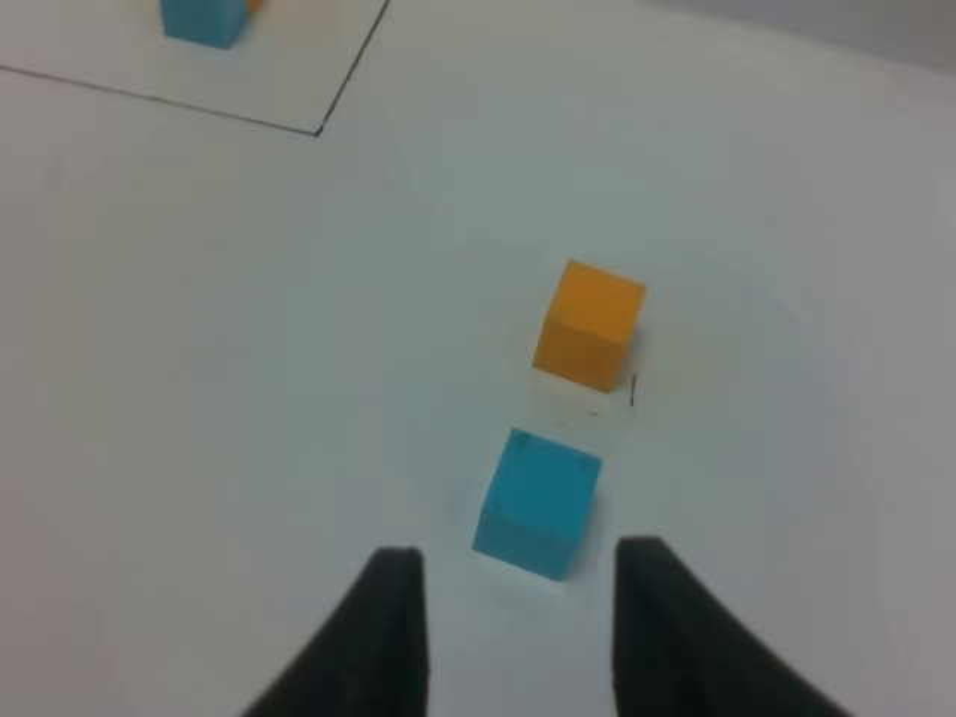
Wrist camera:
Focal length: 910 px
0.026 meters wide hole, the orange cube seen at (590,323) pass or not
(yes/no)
No.
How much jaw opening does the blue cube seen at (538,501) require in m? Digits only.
0.042
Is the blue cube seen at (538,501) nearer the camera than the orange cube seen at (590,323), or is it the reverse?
blue cube
